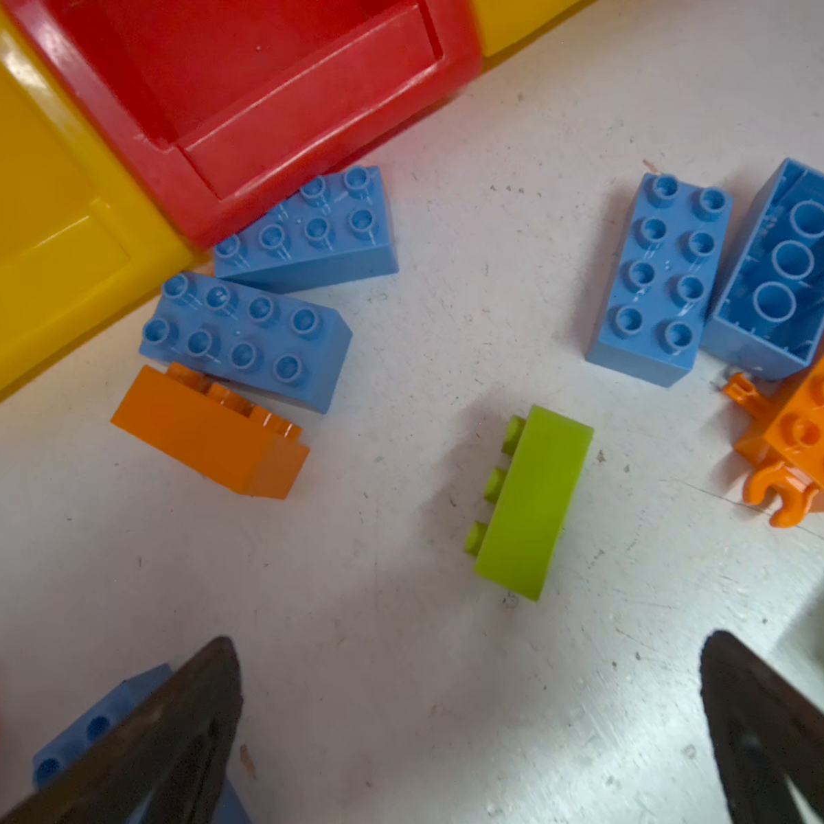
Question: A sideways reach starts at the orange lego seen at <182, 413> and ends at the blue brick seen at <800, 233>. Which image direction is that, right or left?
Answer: Right.

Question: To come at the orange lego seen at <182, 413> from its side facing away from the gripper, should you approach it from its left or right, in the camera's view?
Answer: Left.

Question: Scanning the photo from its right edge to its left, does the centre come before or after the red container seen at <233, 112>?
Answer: Before.

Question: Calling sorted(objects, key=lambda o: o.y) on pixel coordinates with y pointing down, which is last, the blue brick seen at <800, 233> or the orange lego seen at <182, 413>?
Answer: The orange lego.

